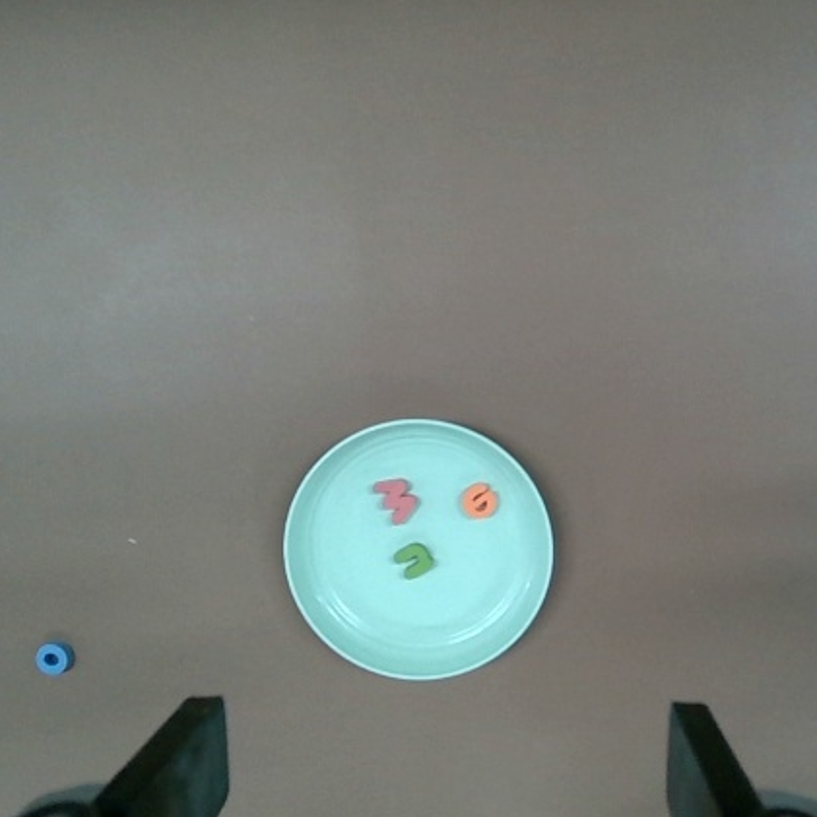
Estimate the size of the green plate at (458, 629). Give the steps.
Real size ≈ 19.9 cm
Edge pixels: (284, 550), (554, 550)
Size in the image = 554 − 284 = 270 px
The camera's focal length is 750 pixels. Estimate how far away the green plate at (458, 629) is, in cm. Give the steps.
Depth = focal length × real size / size in the image = 750 × 19.9 / 270 = 55.3 cm
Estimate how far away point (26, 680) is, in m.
0.596
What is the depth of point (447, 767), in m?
0.605
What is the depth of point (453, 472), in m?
0.565
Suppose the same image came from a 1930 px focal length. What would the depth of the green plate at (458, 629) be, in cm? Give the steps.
Depth = focal length × real size / size in the image = 1930 × 19.9 / 270 = 142.2 cm
